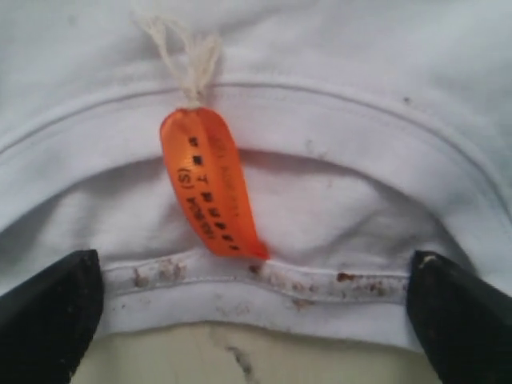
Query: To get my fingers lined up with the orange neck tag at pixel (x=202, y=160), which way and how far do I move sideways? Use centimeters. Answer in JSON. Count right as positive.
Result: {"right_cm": -1.5}
